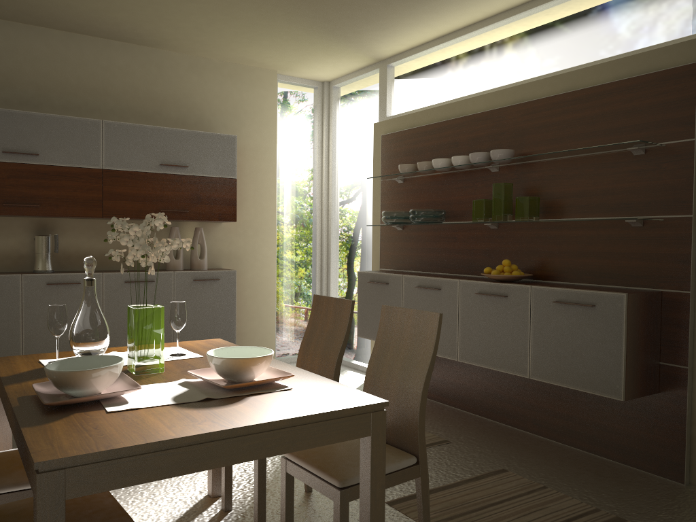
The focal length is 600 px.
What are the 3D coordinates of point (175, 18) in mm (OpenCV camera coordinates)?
(-1331, -1870, 4639)

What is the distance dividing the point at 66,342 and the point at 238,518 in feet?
8.65

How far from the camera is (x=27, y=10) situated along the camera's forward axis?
4520 millimetres

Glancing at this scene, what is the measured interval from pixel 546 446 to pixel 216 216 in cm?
329

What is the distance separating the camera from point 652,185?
3.37 m

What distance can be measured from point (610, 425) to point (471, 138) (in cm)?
221

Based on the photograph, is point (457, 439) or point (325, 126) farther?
point (325, 126)

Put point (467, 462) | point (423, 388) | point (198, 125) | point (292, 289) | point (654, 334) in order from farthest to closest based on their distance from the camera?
point (292, 289) > point (198, 125) > point (467, 462) > point (654, 334) > point (423, 388)

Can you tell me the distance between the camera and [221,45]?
5.28 metres

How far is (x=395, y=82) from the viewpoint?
5.53m

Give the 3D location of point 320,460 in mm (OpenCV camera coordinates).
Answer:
(-102, 740, 2236)

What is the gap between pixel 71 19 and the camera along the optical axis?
4.70m

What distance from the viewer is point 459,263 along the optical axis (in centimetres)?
465

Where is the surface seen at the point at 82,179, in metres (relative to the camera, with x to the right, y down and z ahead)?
(-2.10, -0.64, 4.76)

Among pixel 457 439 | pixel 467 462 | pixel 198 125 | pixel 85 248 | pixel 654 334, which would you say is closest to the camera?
pixel 654 334

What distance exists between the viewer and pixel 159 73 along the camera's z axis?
5404 millimetres

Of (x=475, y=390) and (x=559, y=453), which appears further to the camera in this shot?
(x=475, y=390)

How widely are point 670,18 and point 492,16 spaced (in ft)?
4.60

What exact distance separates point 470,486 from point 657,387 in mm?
1189

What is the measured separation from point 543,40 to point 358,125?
7.38 ft

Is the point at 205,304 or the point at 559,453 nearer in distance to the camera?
the point at 559,453

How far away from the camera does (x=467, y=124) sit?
4560mm

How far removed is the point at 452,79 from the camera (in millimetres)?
4922
